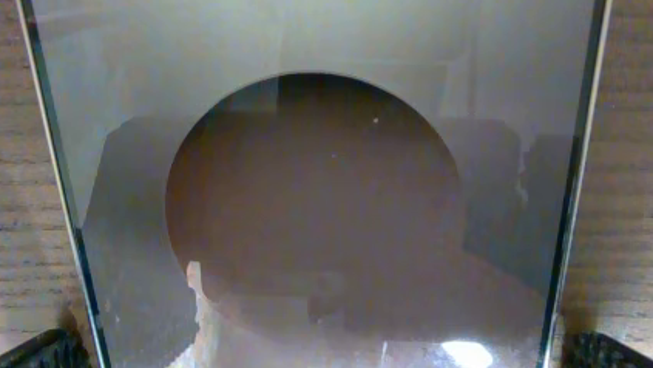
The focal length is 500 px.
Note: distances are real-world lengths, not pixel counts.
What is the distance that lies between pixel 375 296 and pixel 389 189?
2.0 cm

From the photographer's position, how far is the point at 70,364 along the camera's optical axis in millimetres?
92

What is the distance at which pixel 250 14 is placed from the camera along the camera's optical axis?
0.07 m

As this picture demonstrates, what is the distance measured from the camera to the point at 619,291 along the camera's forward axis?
0.09m

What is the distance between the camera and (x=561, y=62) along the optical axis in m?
0.07

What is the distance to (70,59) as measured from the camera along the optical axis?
0.07 m

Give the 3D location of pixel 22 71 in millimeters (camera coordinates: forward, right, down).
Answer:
(77, -47, -17)

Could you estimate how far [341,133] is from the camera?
7.6cm

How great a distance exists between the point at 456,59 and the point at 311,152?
0.03 m

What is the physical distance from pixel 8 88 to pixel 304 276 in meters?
0.06

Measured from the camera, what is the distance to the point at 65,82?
0.247 ft

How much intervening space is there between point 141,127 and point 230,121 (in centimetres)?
1.3

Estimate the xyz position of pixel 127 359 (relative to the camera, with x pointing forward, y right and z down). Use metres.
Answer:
(0.090, -0.036, 0.031)

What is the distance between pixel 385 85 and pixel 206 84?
0.085 ft

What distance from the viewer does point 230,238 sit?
3.28 inches

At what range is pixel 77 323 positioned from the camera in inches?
3.71

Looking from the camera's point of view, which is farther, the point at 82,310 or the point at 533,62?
the point at 82,310

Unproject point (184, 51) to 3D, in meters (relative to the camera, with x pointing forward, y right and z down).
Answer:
(0.071, -0.020, -0.019)

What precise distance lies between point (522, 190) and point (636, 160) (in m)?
0.02
